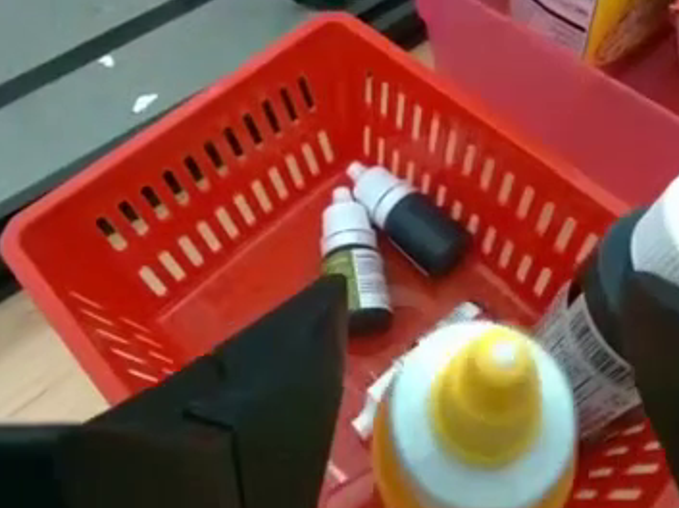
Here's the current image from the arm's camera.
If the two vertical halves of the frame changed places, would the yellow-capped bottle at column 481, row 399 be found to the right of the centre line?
No
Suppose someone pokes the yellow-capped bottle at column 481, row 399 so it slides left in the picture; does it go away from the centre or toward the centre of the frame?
Toward the centre
